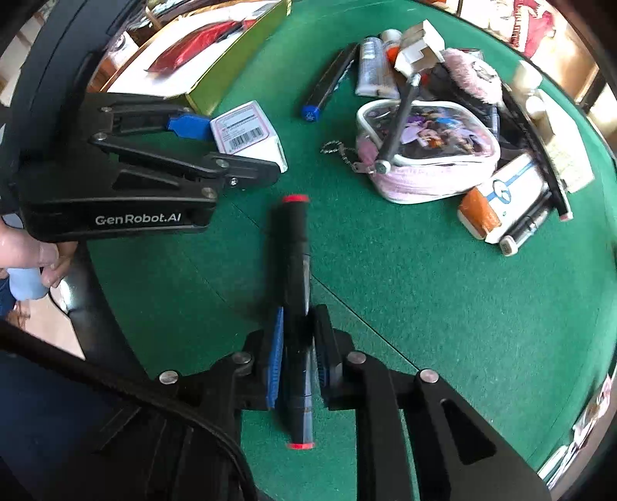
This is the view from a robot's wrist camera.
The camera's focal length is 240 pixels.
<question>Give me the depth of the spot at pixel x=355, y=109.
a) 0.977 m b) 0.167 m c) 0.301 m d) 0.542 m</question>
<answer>b</answer>
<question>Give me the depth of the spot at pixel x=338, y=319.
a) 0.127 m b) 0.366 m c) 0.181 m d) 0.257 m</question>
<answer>a</answer>
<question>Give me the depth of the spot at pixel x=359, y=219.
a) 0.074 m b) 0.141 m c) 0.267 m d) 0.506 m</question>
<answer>b</answer>
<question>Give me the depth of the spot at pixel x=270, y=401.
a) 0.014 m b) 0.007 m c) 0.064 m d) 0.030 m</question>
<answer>c</answer>
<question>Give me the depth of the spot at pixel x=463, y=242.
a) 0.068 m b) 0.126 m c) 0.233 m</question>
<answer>b</answer>
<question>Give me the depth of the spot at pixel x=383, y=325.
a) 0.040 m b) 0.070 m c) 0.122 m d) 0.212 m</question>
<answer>c</answer>
